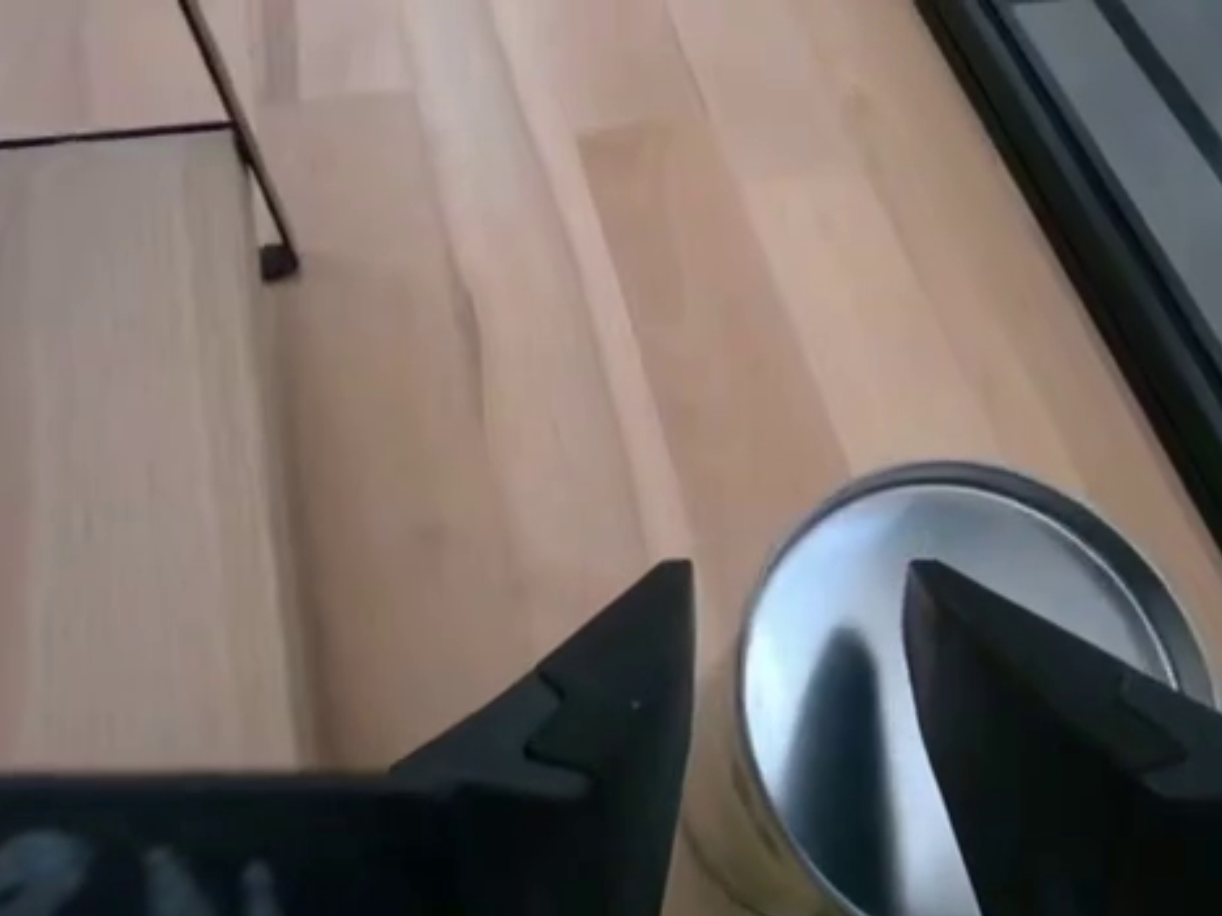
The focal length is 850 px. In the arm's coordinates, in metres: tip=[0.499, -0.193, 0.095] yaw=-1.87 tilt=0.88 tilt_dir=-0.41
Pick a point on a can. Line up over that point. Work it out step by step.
Can: pixel (820, 836)
Where the gripper would land: (795, 627)
Gap right in the image ≈ 0.003 m
Gap up in the image ≈ -0.025 m
Image right, in the arm's axes = (cos(yaw), sin(yaw)) = (cos(-1.87), sin(-1.87)) = (-0.295, -0.956)
Image up, in the arm's axes = (-sin(yaw), cos(yaw)) = (0.956, -0.295)
Move = gap right * image right + gap up * image up = 0.003 * (-0.295, -0.956) + (-0.025) * (0.956, -0.295) = (-0.025, 0.005) m
Target = tip + move = (0.499, -0.193) + (-0.025, 0.005) = (0.474, -0.188) m
Distance to move = sqrt((-0.025)^2 + 0.005^2) = 0.025 m
Lined up before the move (within 0.02 m)? 0.025 >= 0.02, so no
